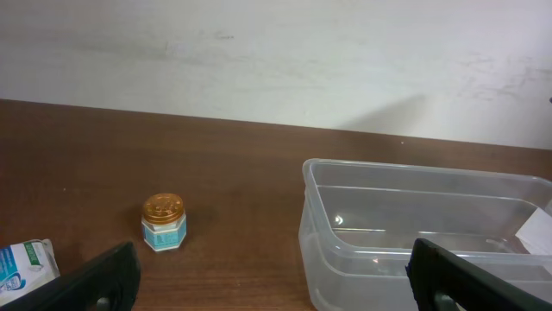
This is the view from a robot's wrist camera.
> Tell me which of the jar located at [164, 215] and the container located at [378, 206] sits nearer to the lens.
jar
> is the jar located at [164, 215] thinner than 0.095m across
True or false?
True.
